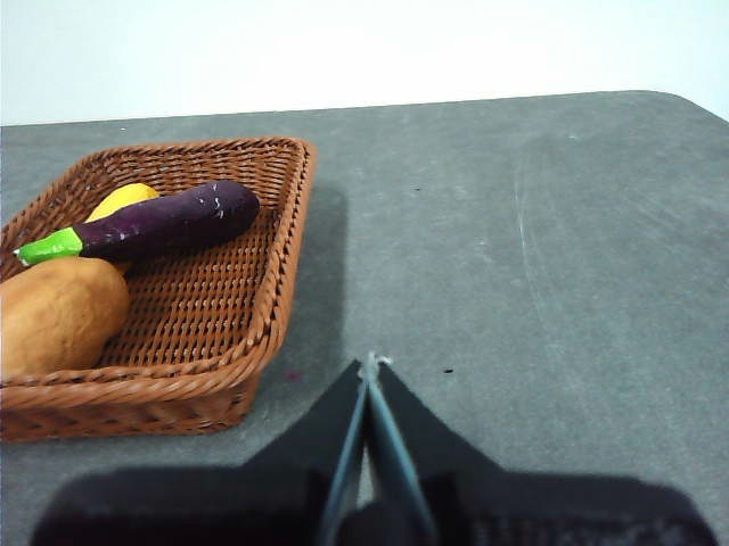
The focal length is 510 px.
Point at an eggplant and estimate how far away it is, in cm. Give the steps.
Location: (201, 216)
Edge pixels: (29, 264), (257, 201)
Span in the image = sqrt((257 - 29)^2 + (264 - 201)^2) = 237 px
Physical span ≈ 16.2 cm
Distance from the camera = focal length * physical span / span in the image = 510 * 16.2 / 237 = 34.9 cm
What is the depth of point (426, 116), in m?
0.68
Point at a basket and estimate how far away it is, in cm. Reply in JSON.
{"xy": [178, 372], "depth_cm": 21.5}
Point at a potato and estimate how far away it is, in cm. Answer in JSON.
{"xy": [64, 306], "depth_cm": 26.0}
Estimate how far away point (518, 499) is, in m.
0.05
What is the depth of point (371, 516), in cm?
14.0
